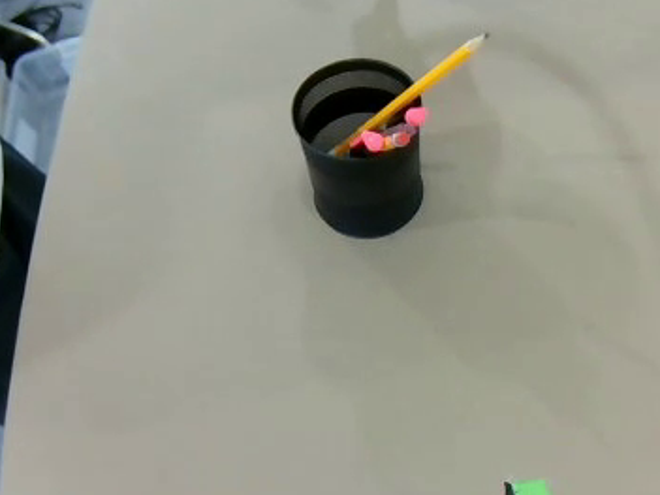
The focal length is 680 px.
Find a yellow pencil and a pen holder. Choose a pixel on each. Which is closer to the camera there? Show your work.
Yellow pencil: at (377, 121), depth ~ 38.3 cm
Pen holder: at (365, 196), depth ~ 44.4 cm
Comparison: 38.3 < 44.4
Closer to the camera: yellow pencil
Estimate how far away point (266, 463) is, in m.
0.446
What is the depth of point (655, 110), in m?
0.495
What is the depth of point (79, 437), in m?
0.474
